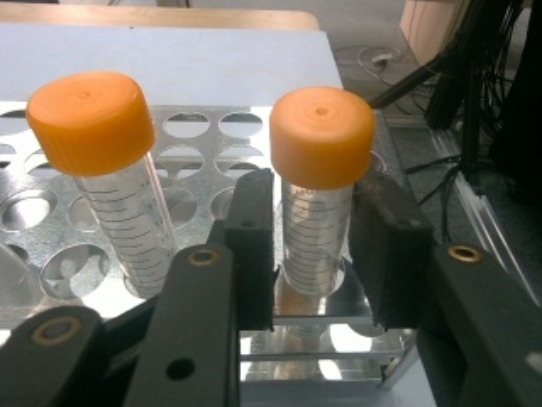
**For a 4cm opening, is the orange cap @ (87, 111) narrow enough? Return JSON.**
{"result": true}

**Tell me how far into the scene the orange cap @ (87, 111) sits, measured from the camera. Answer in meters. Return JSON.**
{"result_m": 0.066}

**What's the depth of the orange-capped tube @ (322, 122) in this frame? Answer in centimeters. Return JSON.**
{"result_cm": 6.5}

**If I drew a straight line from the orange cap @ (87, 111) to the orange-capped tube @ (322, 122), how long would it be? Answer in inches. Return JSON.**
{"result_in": 1.7}

